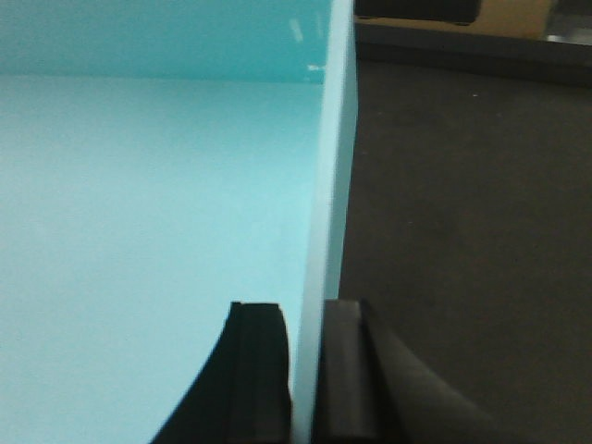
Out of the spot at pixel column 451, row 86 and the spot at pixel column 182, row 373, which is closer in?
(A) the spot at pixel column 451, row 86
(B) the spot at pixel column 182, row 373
B
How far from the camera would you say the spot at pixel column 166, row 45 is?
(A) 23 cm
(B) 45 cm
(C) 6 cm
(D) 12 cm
A
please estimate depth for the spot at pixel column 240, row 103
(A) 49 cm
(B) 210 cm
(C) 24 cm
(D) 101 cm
C
